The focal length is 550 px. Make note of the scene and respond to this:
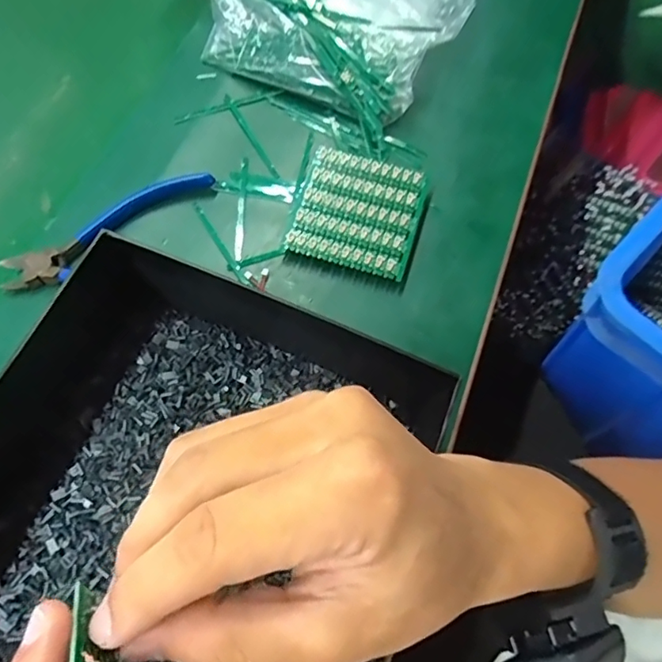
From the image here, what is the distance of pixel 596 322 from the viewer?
44.6 cm

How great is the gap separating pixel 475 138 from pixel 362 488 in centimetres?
36.1

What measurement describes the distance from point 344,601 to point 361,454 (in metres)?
0.043

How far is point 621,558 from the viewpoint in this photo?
20.7 centimetres

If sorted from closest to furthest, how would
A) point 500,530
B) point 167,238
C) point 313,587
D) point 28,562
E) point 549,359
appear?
1. point 313,587
2. point 500,530
3. point 28,562
4. point 167,238
5. point 549,359

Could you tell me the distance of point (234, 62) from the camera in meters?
0.433

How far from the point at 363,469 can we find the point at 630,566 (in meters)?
0.140

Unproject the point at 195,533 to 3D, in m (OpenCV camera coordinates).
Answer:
(-0.032, 0.048, 0.131)

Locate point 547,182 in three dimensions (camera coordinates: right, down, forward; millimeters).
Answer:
(310, -212, 787)

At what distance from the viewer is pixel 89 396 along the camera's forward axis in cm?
28.0

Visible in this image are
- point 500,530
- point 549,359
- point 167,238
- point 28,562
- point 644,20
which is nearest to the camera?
point 500,530

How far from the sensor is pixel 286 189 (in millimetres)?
392

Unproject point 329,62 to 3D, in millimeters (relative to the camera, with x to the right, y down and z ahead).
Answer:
(-1, -200, 411)

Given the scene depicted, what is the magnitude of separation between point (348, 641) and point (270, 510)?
4.6 cm

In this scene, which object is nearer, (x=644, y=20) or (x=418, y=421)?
(x=418, y=421)

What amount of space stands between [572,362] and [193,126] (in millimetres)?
383

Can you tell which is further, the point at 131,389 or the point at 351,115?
the point at 351,115

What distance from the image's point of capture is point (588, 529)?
20.6 cm

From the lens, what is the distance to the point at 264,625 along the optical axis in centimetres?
14.5

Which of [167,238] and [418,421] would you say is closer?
[418,421]

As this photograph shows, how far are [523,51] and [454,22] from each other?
0.066m

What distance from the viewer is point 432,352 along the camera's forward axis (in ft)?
1.122

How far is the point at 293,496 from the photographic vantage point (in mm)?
131
